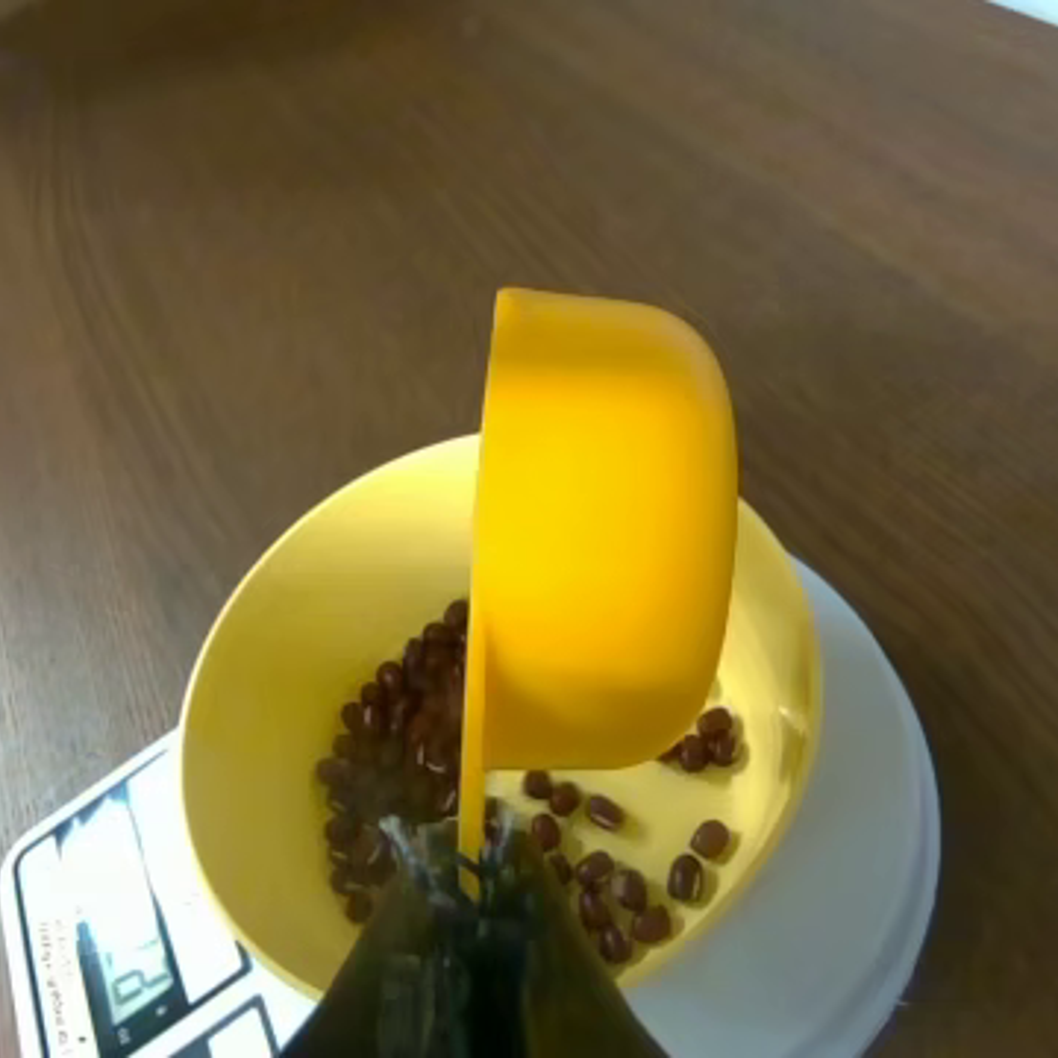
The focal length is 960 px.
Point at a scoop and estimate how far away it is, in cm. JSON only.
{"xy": [603, 545], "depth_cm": 10.1}
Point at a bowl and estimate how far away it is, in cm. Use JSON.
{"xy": [362, 571], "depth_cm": 21.7}
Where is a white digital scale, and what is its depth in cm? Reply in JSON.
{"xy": [139, 983], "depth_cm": 22.4}
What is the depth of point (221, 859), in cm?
17.0
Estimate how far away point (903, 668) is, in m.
0.244
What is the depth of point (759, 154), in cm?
39.1
